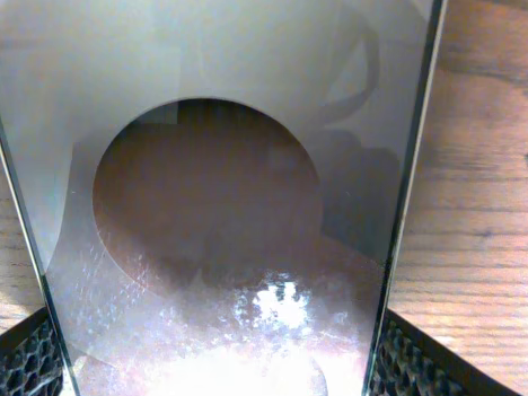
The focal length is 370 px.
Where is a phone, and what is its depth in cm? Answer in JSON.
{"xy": [208, 117], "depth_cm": 7.2}
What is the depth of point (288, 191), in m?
0.078
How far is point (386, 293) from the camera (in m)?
0.092
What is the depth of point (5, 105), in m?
0.070
